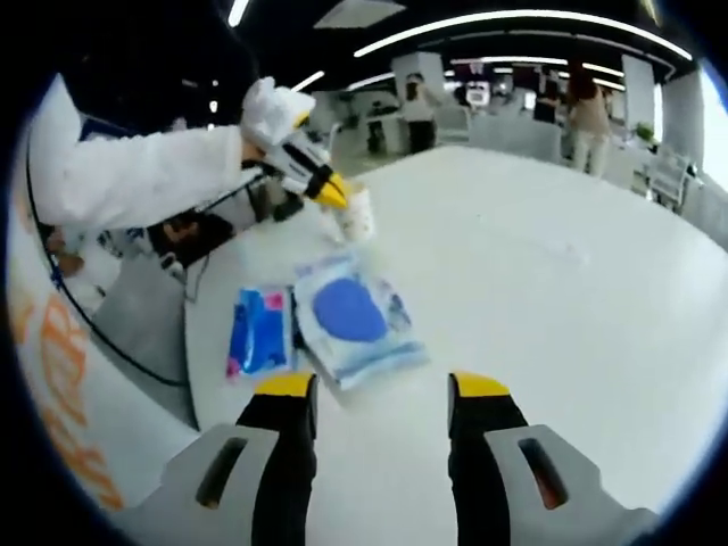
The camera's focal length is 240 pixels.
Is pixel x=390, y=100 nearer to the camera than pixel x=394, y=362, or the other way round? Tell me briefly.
Pixel x=394, y=362, by the look of it.
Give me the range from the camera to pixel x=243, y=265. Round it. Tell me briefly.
Around 48cm.
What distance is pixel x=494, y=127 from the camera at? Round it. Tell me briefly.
89cm, roughly.
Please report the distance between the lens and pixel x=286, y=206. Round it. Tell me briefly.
Roughly 64cm from the viewpoint.
